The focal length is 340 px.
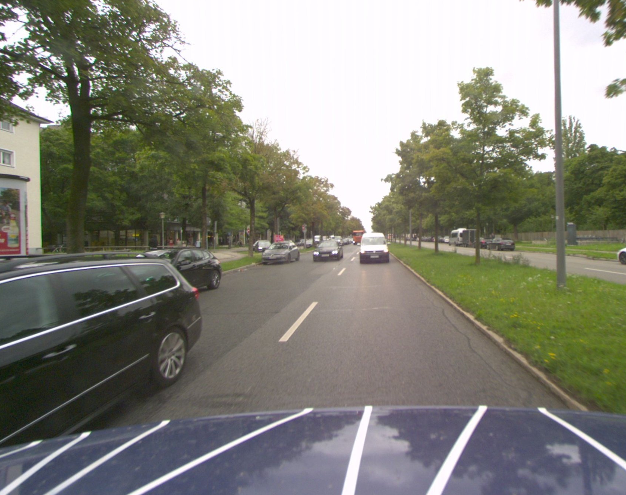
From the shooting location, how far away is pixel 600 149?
4839 cm

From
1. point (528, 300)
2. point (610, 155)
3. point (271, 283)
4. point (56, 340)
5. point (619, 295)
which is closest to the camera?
point (56, 340)

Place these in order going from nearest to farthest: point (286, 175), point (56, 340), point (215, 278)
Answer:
point (56, 340), point (215, 278), point (286, 175)

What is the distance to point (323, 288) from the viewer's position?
11383 mm

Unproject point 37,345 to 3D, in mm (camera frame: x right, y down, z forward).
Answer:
(-1922, 693, 2835)

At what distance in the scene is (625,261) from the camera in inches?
618

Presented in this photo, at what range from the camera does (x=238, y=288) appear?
13.0 m

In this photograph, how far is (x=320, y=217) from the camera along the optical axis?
157 ft

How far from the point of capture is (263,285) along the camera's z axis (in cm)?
1323

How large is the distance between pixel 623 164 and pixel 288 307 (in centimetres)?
5668

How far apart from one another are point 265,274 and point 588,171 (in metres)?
64.0

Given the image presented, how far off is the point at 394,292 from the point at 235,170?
34.9 feet

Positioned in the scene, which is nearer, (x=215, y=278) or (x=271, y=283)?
(x=215, y=278)

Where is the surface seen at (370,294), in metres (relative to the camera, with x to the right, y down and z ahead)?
(1.74, 1.34, 9.60)

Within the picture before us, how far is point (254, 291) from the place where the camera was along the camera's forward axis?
11579 millimetres

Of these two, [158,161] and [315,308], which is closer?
[315,308]

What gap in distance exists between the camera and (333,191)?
5580cm

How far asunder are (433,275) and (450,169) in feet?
12.8

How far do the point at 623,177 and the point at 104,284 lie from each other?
59.6 meters

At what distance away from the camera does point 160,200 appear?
42716mm

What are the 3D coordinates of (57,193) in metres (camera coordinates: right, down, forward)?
(-26.06, -5.77, 40.50)

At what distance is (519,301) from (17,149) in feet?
133

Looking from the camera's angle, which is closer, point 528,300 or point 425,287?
point 528,300
